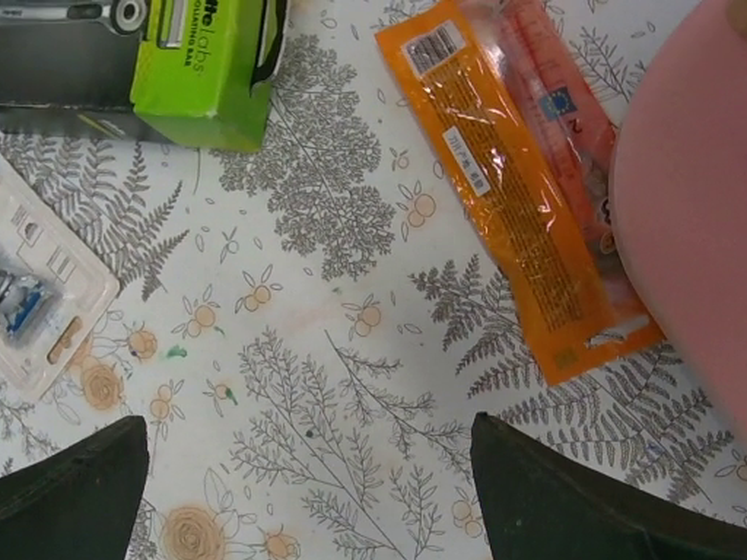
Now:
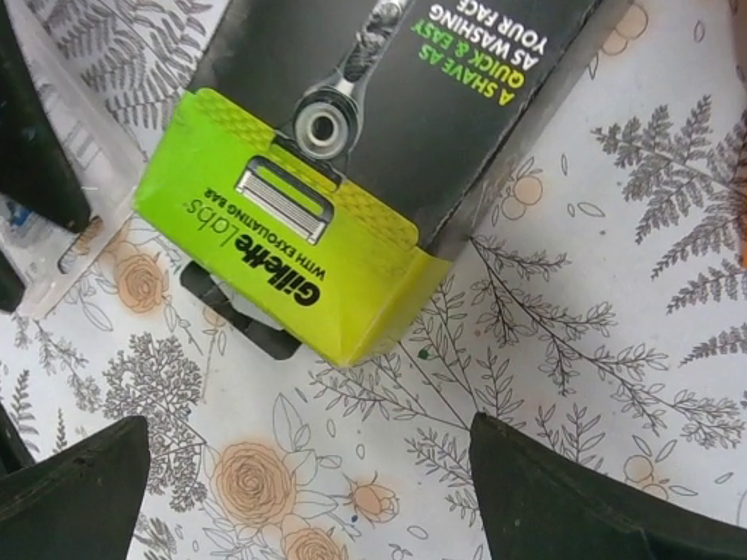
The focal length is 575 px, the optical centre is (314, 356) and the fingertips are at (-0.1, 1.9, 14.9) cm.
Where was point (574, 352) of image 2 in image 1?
[410, 428]
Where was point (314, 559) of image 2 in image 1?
out of view
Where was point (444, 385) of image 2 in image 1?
[325, 456]
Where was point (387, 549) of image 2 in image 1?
out of view
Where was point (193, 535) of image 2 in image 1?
out of view
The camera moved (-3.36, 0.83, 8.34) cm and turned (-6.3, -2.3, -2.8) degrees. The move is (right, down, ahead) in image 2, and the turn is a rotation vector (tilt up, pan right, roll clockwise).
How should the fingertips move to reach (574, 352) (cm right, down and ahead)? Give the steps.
In image 1: (410, 428)
Lens distortion: small
Without the rotation = (410, 428) rotated by (6.3, 2.3, 2.8) degrees = (431, 370)
Shift in x = 431 - 574 = -143 px
Pixels from centre = 431 - 314 = 117 px
Depth = (focal length * move right - pixels from centre * move ahead) / shift = (575 * (-3.36) - 117 * 8.34) / (-143) = (-1932 - 975.78) / (-143) = -2907.78 / (-143) = 20.3 cm
Right of the camera = (x - centre x) * depth / focal length = (574 - 314) * 20.3 / 575 = 9.2 cm
Down from the camera = (y - centre y) * depth / focal length = (352 - 356) * 20.3 / 575 = -0.1 cm
From the fingertips = (right, down, depth) - fingertips = (9.2, -0.1, 20.3) - (-0.1, 1.9, 14.9) = (9.3, -2.0, 5.4) cm
If I closed now, would that point be between the fingertips? no
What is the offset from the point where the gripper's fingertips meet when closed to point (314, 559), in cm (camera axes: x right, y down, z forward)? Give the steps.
In image 1: out of view, so can't triangulate
Depth by eye: about 24.9 cm
Right of the camera = (x - centre x) * depth / focal length = (314 - 314) * 24.9 / 575 = 0.0 cm
Down from the camera = (y - centre y) * depth / focal length = (559 - 356) * 24.9 / 575 = 8.8 cm
From the fingertips = (right, down, depth) - fingertips = (0.0, 8.8, 24.9) - (-0.1, 1.9, 14.9) = (0.1, 6.9, 10.0) cm
If I closed now, would that point be between the fingertips? no
